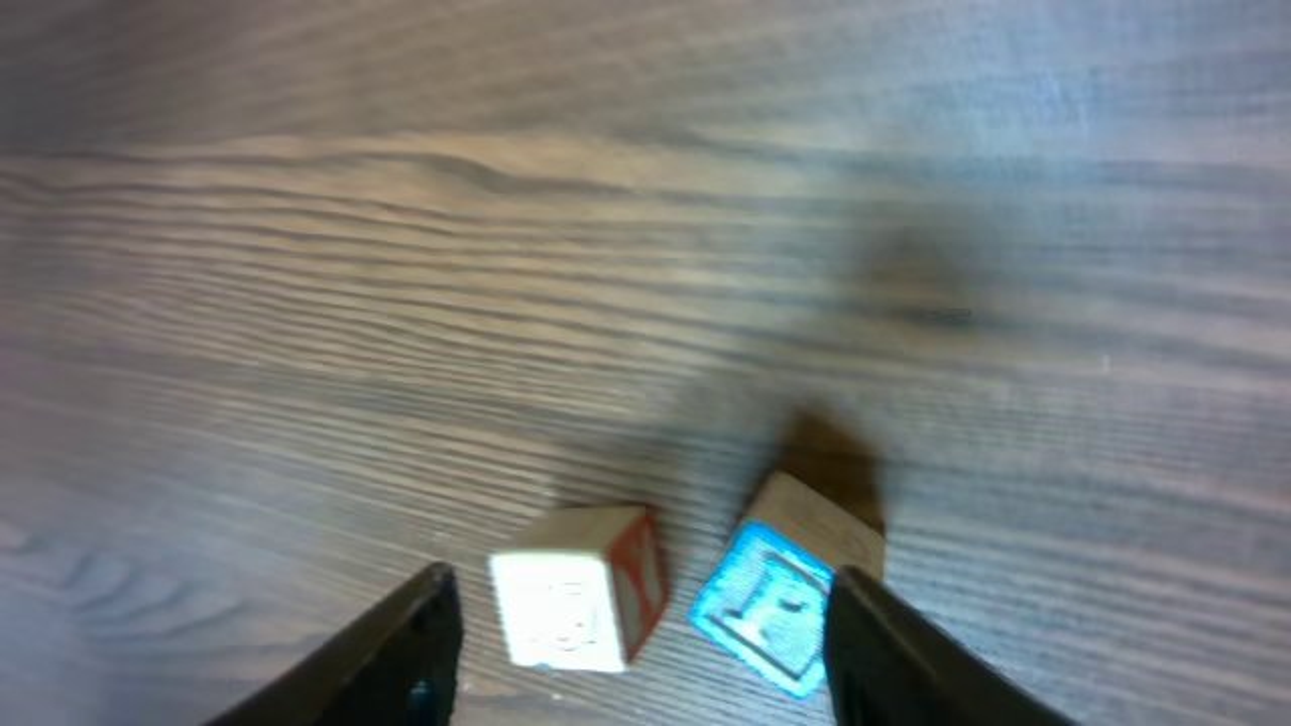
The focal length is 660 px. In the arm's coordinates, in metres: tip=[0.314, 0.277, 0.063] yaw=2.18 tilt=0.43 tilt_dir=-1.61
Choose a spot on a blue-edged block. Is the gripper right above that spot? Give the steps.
Blue-edged block: pixel (763, 595)
Spot straight below the gripper: (741, 456)
Error right in the picture ~ 0.012 m
Error up in the picture ~ -0.017 m
Picture right, in the arm's axes = (cos(yaw), sin(yaw)) = (cos(2.18), sin(2.18)) = (-0.572, 0.820)
Picture up, in the arm's axes = (-sin(yaw), cos(yaw)) = (-0.820, -0.572)
Move = error right * picture right + error up * picture up = 0.012 * (-0.572, 0.820) + (-0.017) * (-0.820, -0.572) = (0.007, 0.020) m
New position = tip + move = (0.314, 0.277) + (0.007, 0.020) = (0.321, 0.297) m
Length of the move = sqrt(0.007**2 + 0.020**2) = 0.021 m
Lined up (within 0.02 m)? 0.021 >= 0.02, so no
